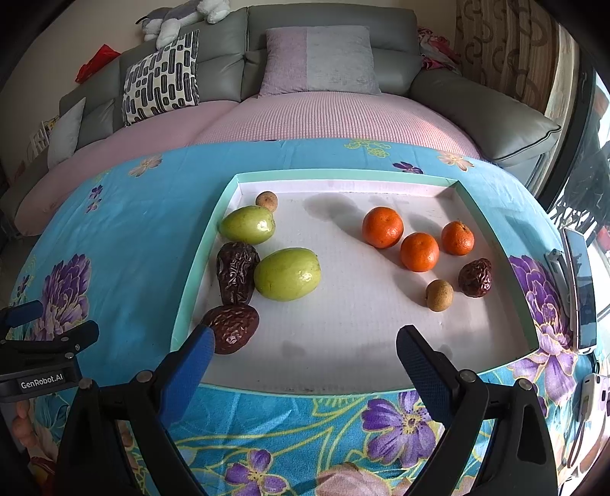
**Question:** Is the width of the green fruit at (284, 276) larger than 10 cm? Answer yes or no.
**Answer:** no

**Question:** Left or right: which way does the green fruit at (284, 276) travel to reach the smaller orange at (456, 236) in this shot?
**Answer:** right

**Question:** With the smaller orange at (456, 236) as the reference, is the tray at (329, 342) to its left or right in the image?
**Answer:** left

